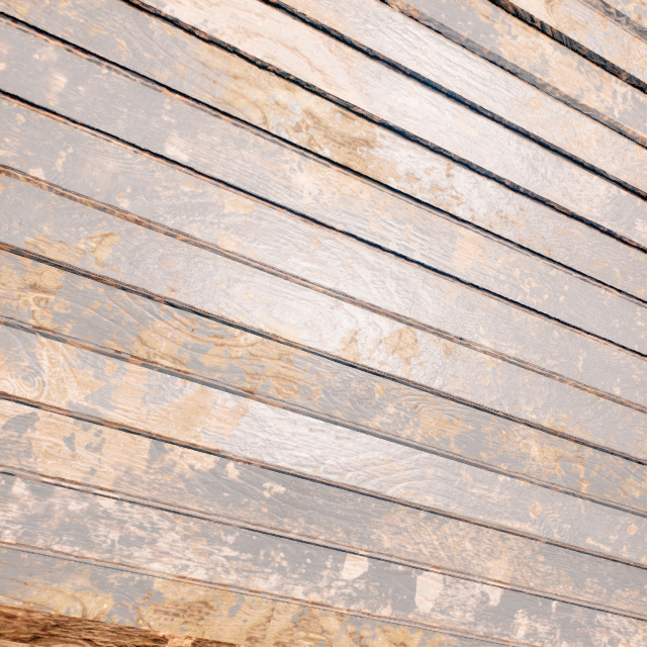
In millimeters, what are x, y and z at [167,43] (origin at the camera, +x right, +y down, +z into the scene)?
(-505, -903, 1045)

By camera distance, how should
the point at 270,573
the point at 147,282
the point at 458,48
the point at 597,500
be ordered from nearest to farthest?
the point at 147,282 → the point at 270,573 → the point at 458,48 → the point at 597,500

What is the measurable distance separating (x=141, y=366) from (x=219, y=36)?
3.64 ft

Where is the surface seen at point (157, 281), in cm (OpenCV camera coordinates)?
(-53, -13, 104)

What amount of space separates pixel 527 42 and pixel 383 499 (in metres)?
1.85

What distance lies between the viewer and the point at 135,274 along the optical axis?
3.37 feet

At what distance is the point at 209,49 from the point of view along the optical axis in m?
1.07

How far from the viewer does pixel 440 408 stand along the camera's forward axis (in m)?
1.23

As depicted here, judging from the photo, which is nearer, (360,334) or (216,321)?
(216,321)

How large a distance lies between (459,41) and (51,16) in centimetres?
137

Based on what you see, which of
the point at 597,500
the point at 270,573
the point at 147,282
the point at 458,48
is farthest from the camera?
the point at 597,500

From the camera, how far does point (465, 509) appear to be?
1242 mm

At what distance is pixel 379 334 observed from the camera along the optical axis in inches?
46.6

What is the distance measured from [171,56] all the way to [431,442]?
159cm

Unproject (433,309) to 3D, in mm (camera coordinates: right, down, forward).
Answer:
(411, -51, 1211)

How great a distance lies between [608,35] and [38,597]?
2909 millimetres

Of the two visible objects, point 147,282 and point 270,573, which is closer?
point 147,282

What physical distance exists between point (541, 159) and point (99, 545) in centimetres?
210

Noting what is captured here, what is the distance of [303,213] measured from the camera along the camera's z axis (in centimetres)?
112

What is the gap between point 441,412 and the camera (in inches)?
48.4

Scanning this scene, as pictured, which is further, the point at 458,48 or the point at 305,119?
the point at 458,48

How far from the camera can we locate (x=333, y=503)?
1161 millimetres

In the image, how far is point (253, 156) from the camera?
1.09 meters
